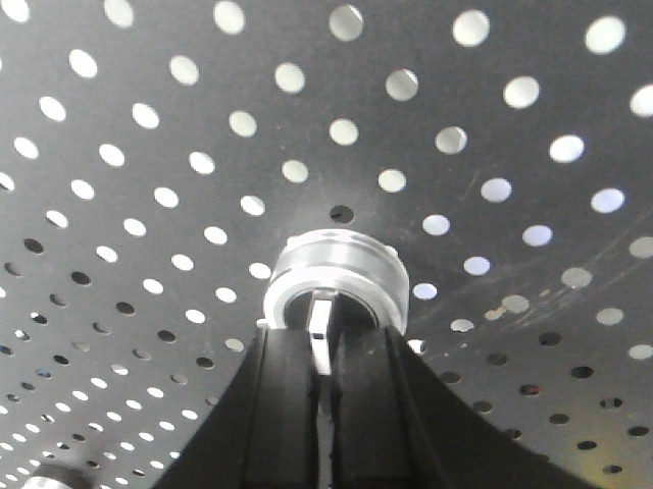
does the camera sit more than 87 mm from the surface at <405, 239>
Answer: yes
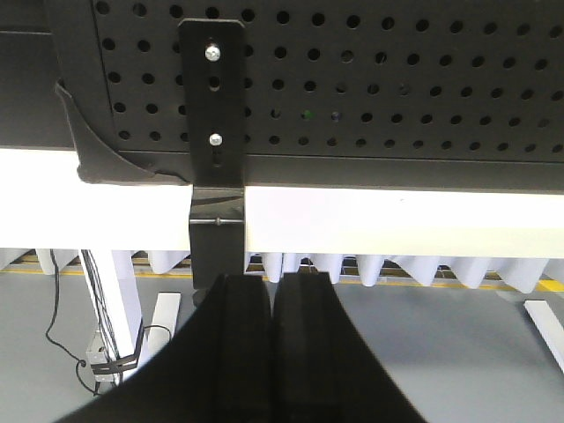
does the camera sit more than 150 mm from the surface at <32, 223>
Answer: yes
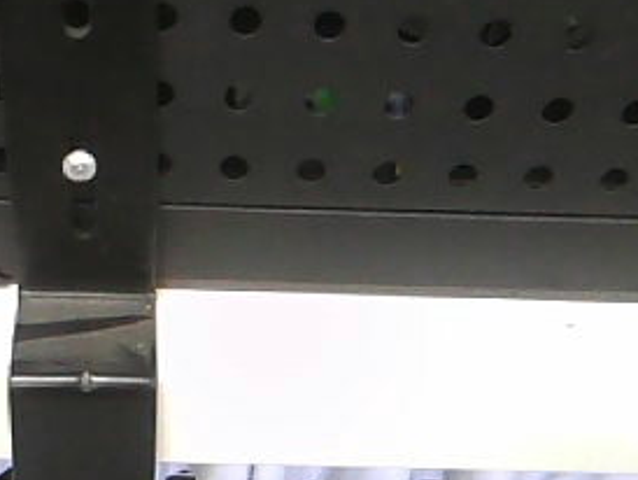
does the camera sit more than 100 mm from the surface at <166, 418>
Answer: yes
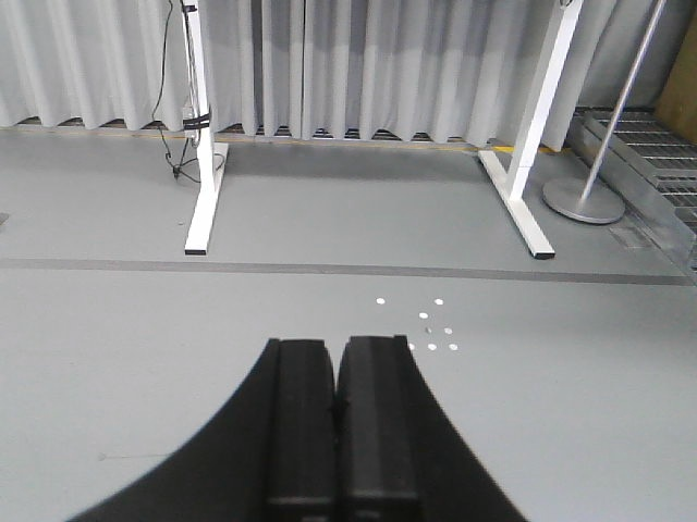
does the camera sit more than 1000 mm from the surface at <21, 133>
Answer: yes
